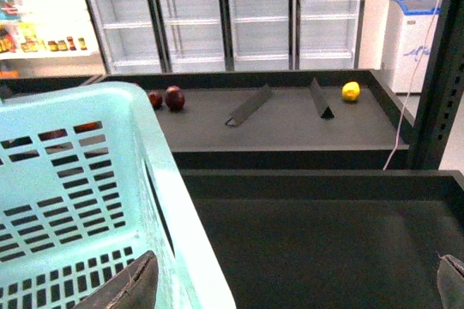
Ignoring the half of the frame that the part of the basket seen at (89,194) is missing from, which half remains to look at, left or right?
A. left
B. right
A
Would the basket seen at (89,194) get closer to the centre if the camera's view shifted left?
A. no
B. yes
B
